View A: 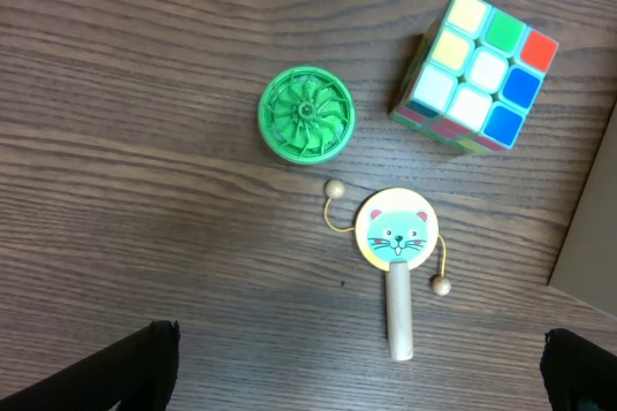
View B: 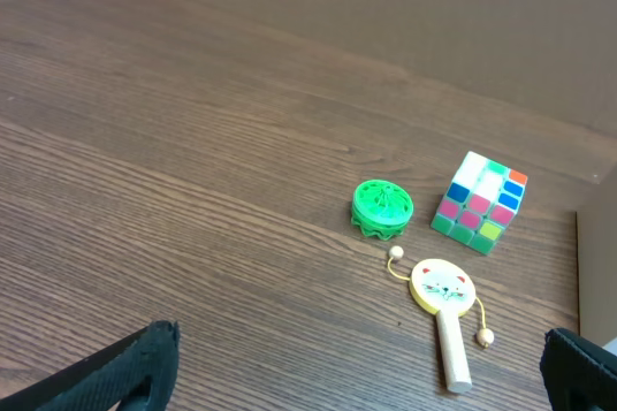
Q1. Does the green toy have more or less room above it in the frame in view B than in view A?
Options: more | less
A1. more

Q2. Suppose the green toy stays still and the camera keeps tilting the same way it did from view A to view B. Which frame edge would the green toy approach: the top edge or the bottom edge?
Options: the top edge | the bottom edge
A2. the bottom edge

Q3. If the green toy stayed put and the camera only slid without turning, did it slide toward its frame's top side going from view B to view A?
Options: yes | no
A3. no

